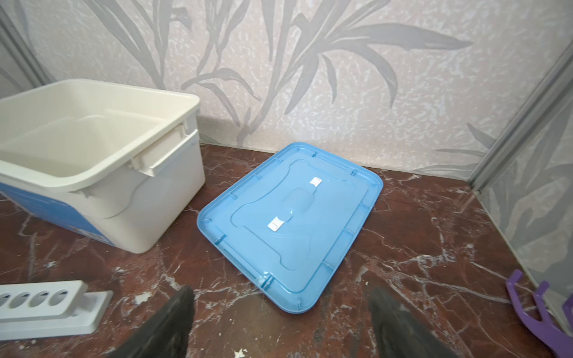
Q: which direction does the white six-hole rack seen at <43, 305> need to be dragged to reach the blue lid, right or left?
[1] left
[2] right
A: 2
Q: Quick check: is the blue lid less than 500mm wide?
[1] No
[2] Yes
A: 2
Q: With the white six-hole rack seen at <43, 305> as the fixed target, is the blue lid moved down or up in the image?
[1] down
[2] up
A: 1
